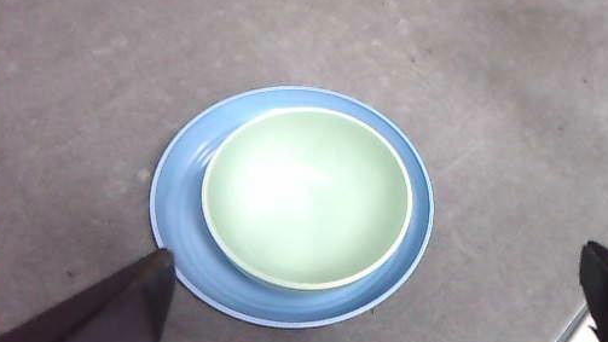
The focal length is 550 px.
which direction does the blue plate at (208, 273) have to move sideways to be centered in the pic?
right
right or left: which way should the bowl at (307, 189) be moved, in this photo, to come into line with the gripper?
right
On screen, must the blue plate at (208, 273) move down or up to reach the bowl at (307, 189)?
up
